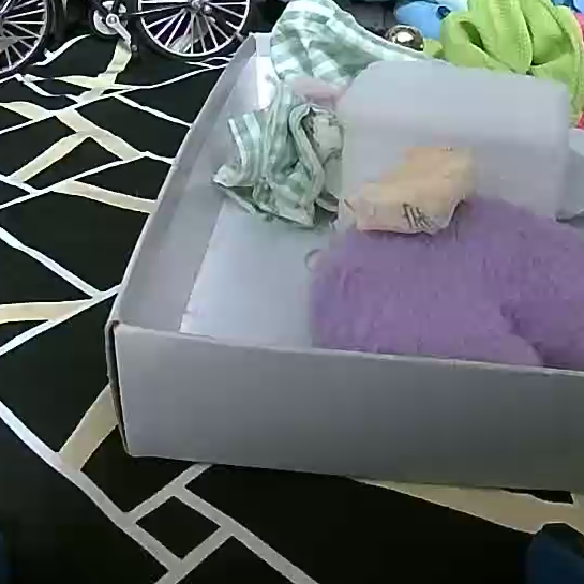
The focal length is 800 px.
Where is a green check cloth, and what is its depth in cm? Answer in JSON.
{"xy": [280, 171], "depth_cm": 24.7}
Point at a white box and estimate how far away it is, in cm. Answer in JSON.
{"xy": [221, 375], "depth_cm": 15.9}
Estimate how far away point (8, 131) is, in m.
0.335
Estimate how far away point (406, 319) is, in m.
0.168
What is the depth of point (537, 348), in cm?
17.2
